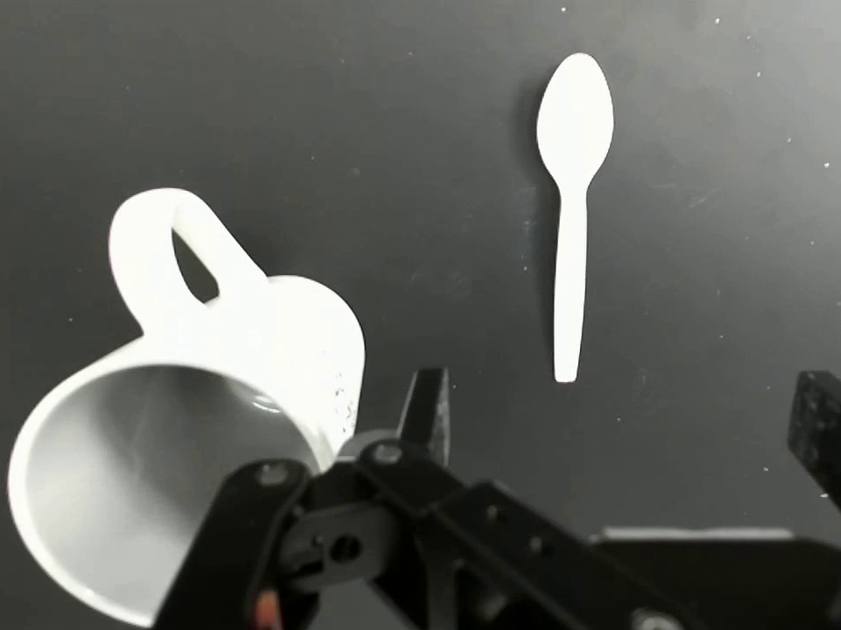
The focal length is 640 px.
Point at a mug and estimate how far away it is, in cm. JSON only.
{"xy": [124, 436], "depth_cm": 21.2}
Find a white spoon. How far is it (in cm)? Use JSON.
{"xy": [575, 110], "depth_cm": 26.5}
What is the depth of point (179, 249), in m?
0.278
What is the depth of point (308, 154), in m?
0.271
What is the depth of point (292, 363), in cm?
18.8
